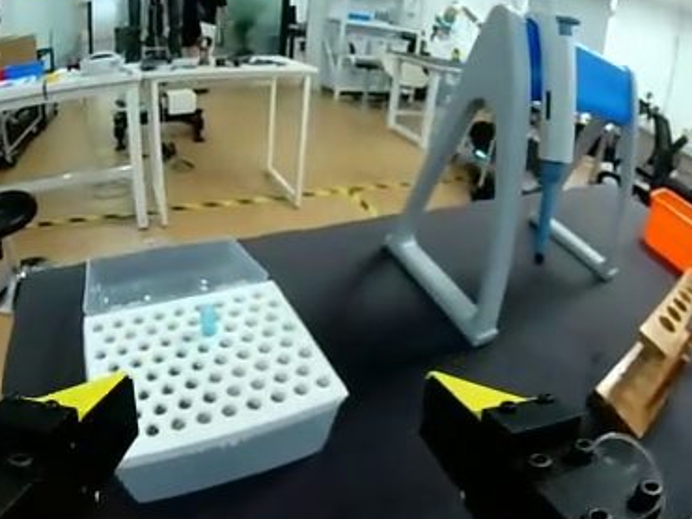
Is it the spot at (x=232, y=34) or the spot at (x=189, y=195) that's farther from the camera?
spot at (x=232, y=34)
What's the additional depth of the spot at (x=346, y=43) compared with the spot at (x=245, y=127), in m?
0.99
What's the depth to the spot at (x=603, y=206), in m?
0.70
